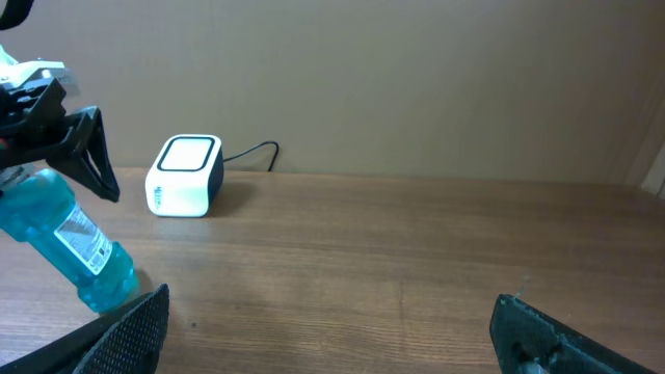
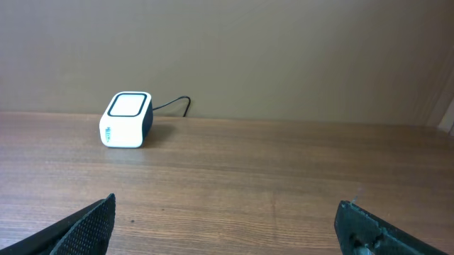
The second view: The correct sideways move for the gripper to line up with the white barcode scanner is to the left.
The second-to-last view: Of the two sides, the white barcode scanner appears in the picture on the left.
